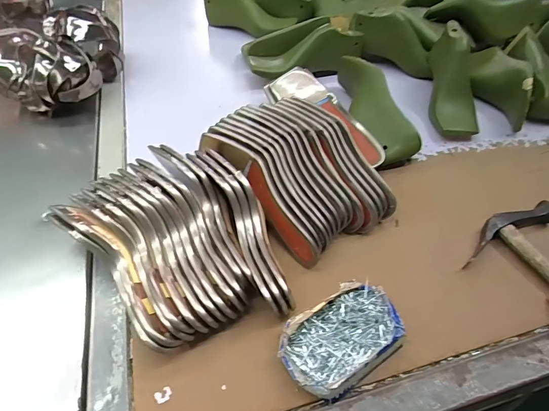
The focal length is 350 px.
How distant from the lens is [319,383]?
346 mm

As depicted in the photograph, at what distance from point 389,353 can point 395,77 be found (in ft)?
1.828

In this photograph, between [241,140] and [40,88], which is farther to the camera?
[40,88]

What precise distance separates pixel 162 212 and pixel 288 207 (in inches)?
5.85

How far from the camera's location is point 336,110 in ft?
1.888

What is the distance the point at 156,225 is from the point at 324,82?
450 mm

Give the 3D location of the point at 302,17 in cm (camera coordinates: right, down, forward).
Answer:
(6.2, -42.0, 79.0)

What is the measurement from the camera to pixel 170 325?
1.141 ft

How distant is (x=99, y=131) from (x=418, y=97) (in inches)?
22.68

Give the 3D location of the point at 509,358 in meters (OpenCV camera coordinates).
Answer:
(0.251, 0.163, 0.377)

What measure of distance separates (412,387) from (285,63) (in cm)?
55.8

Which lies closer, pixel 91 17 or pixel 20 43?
pixel 20 43

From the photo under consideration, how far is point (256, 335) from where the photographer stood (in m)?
0.380

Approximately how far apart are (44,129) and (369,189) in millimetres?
563

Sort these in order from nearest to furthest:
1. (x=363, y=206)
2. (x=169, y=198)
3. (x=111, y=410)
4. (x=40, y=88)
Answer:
(x=111, y=410)
(x=169, y=198)
(x=363, y=206)
(x=40, y=88)

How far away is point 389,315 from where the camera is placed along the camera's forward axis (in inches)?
15.13

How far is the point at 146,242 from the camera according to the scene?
39.8 centimetres

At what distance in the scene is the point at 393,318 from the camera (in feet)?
1.254

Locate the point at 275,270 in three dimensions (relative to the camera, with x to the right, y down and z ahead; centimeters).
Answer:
(0.1, 7.0, 38.4)

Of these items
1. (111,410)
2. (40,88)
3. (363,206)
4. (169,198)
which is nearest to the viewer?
(111,410)

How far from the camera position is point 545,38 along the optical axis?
0.686m

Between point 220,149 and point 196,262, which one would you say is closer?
point 196,262

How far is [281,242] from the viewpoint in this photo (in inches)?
18.00
